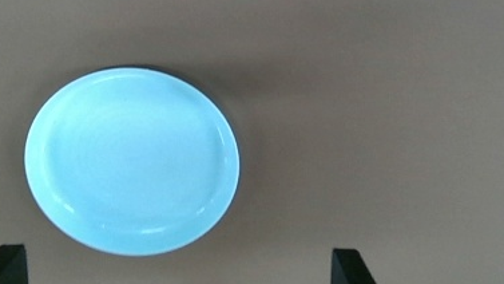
Question: Sideways move to line up with the plate at pixel column 133, row 154, please. Reply in plain English.
Answer: Looks like 0.063 metres to the left.

Question: How far ahead, along the approach direction, is the plate at pixel column 133, row 154 from the gripper fingers? Reply in plain English.
Answer: Estimated 0.296 metres.

